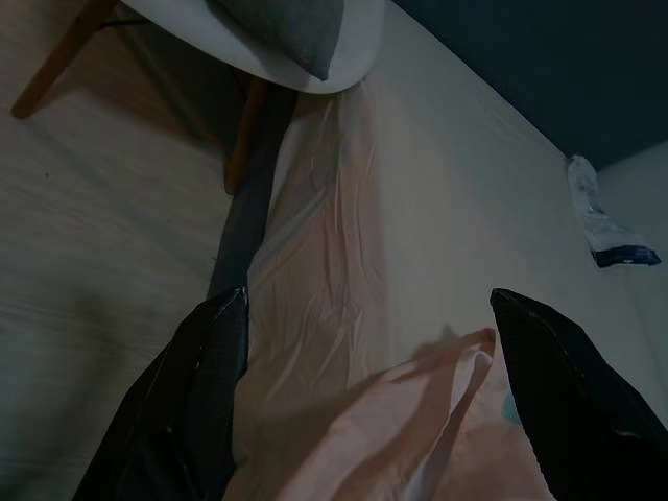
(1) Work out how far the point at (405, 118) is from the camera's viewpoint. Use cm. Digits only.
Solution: 63.9
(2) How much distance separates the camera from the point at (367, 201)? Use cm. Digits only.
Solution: 50.9
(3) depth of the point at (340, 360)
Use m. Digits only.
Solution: 0.418
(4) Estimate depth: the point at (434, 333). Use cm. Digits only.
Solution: 45.5
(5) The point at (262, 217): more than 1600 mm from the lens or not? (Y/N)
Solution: N.
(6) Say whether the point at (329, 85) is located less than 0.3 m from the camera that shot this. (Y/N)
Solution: N.
